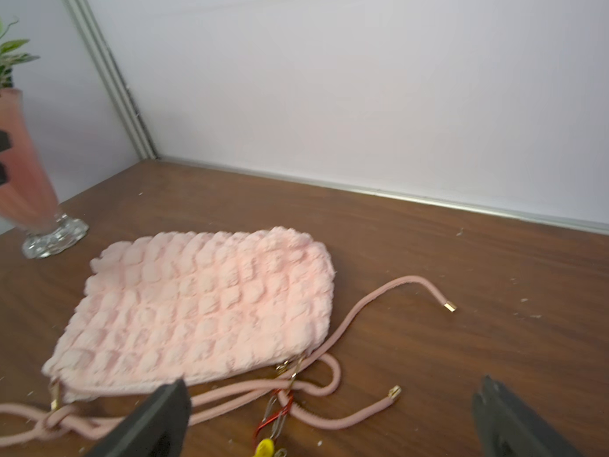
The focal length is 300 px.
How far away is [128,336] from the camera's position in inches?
13.59

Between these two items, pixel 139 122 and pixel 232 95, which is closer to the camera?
pixel 232 95

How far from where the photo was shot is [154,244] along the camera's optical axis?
38.3 centimetres

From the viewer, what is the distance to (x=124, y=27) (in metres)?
0.68

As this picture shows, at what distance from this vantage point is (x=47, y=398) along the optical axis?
342 mm

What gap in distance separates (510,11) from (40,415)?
0.66 metres

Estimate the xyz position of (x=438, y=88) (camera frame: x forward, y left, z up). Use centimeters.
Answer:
(41.1, -19.3, 18.8)

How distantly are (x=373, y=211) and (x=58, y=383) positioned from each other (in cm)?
49.0

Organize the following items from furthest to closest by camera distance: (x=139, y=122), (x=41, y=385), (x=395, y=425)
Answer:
(x=139, y=122) > (x=41, y=385) > (x=395, y=425)

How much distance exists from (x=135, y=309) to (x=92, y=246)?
31.0 centimetres

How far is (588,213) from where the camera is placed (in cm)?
41.8

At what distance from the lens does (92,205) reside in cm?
73.2

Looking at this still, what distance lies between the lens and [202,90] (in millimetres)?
657

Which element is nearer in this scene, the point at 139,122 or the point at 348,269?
the point at 348,269

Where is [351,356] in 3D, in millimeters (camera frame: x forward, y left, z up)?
(332, -54, -133)

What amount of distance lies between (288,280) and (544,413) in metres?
0.27

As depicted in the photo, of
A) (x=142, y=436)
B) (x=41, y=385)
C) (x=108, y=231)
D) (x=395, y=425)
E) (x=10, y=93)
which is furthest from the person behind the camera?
(x=108, y=231)

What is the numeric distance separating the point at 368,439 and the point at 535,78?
429 millimetres

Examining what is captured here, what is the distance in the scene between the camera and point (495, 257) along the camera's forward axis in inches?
16.65

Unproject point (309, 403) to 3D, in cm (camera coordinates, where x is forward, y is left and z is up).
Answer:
(29.5, -0.6, -16.0)

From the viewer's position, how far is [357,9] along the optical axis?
1.353 feet

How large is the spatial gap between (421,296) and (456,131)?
239mm

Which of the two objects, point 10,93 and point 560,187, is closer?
point 560,187
